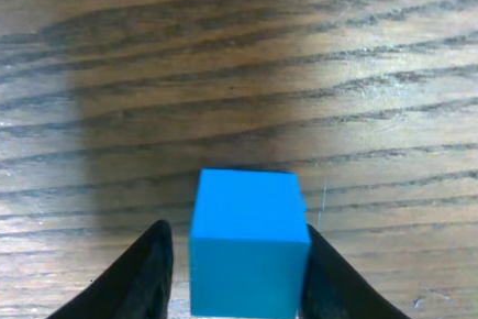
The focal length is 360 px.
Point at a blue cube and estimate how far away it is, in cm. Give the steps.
Position in the image: (248, 238)
Endpoints: (190, 241), (309, 246)
Apparent size = √((309 − 190)² + (246 − 241)²) = 119 px
Actual size ≈ 2.6 cm
Distance from the camera = focal length × actual size ÷ apparent size = 360 × 2.6 ÷ 119 = 7.9 cm
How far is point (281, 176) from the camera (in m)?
0.10
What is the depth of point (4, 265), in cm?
11.5
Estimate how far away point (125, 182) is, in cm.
10.0
